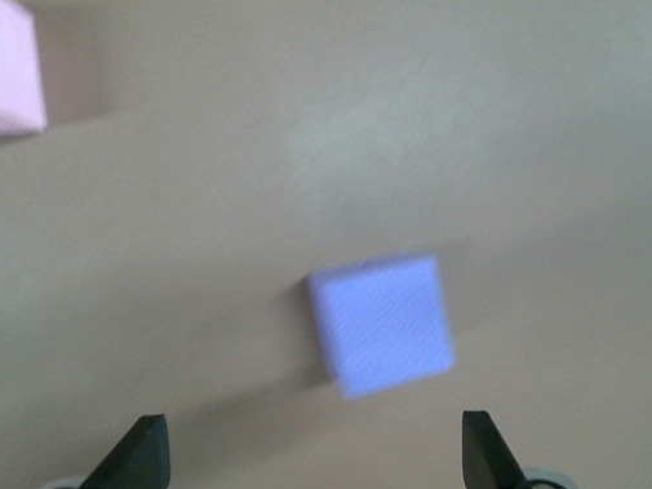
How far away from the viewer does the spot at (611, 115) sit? It's 32.9 centimeters away.
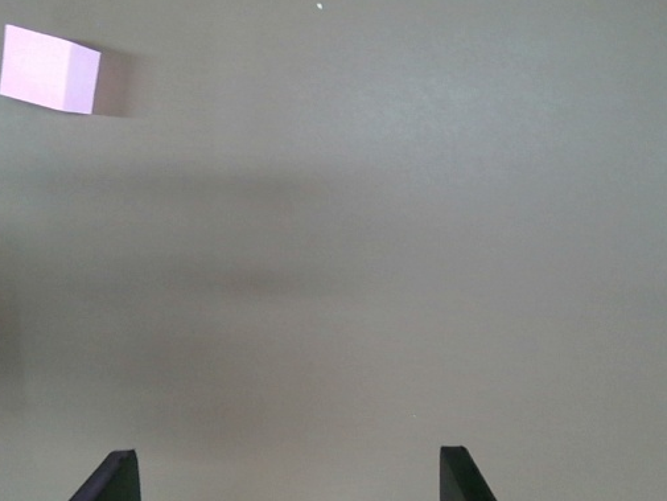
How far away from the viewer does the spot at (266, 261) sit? It's 55.7 centimeters away.
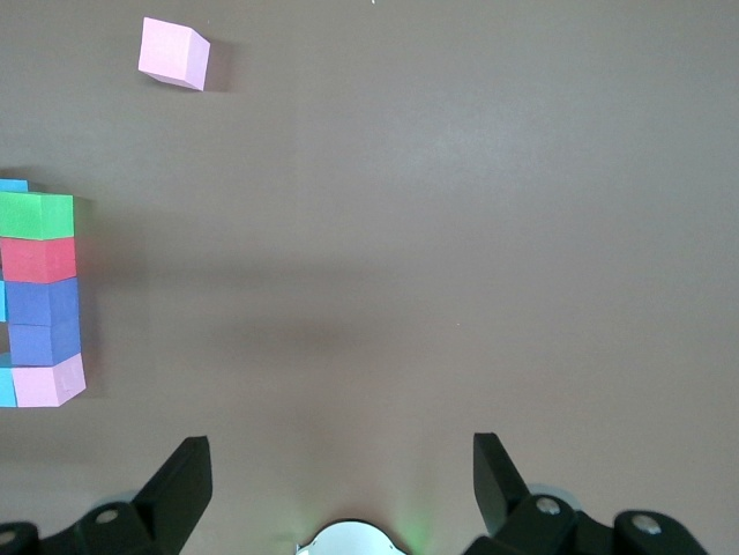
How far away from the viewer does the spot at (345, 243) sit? It's 64.1 centimeters away.
